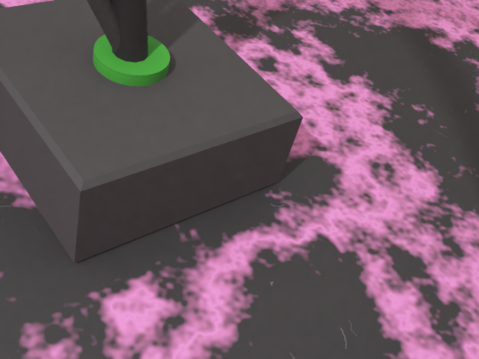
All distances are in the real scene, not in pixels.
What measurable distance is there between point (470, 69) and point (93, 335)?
0.283 metres

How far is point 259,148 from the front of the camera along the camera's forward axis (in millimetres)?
251

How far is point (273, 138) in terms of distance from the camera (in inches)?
9.93

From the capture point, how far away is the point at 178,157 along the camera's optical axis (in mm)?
222

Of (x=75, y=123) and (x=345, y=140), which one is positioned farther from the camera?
(x=345, y=140)

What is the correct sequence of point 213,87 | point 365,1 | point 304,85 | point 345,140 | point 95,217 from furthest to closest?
point 365,1 → point 304,85 → point 345,140 → point 213,87 → point 95,217

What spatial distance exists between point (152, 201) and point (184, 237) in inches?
0.98

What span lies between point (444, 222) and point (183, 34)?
13.9cm

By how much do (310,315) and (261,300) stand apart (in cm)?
1.8

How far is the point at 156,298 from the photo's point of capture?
22.6 centimetres

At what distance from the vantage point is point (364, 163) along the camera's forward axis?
0.305 m

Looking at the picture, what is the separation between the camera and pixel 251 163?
10.03 inches

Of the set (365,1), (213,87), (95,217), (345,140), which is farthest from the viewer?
(365,1)

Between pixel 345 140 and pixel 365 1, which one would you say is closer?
pixel 345 140

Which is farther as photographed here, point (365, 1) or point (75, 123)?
point (365, 1)

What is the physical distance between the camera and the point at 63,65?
24.0 cm

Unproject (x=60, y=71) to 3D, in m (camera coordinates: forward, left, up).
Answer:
(0.238, 0.065, 0.039)

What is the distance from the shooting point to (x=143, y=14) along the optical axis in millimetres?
233

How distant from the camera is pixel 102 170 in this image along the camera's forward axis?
207mm

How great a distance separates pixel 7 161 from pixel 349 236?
5.48 inches

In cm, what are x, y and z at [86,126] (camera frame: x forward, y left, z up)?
(22.0, 5.2, 1.8)

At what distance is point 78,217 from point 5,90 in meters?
0.056

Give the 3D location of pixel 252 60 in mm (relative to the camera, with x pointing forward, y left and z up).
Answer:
(344, -7, 62)
